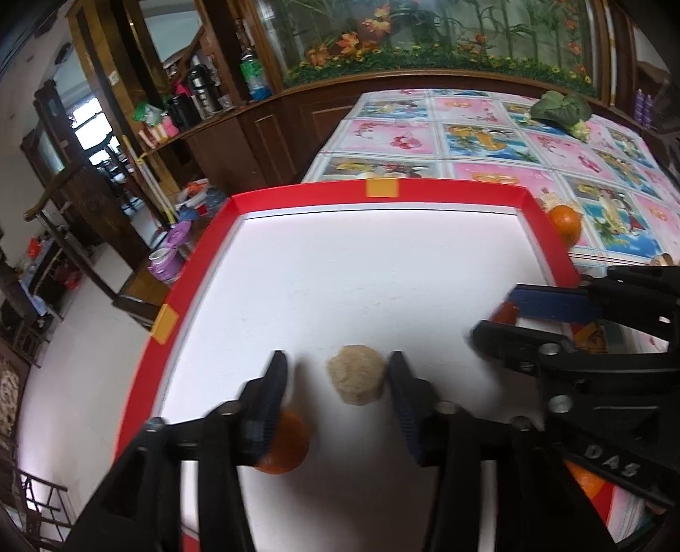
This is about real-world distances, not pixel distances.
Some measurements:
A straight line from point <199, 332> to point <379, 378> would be 0.118 meters long.
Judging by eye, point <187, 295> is 0.157 meters from the camera.
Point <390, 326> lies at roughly 0.135 meters from the camera.
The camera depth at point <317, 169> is 0.264 meters.
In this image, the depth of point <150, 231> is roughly 1.919 meters.
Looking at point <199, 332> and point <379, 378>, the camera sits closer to point <379, 378>.
